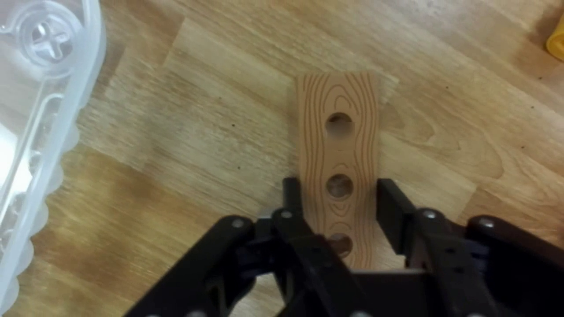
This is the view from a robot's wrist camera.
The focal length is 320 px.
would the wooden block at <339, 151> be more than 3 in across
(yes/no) No
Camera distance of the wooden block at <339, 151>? Roughly 15.8 cm
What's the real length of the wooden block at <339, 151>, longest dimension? Roughly 7.9 cm
